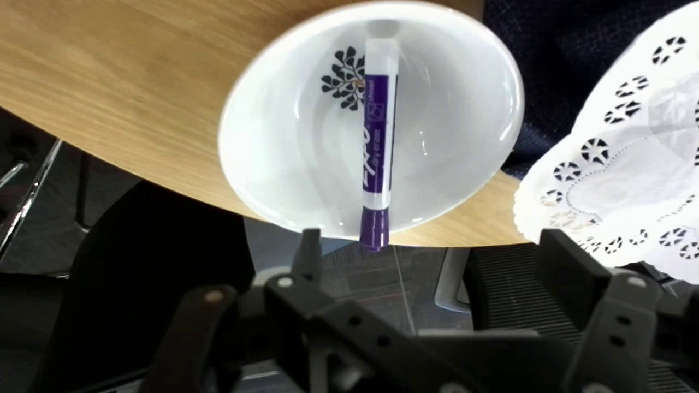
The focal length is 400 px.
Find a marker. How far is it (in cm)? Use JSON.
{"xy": [382, 55], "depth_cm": 17.7}
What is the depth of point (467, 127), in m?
0.205
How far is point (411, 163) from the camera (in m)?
0.237
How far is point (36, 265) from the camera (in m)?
1.525
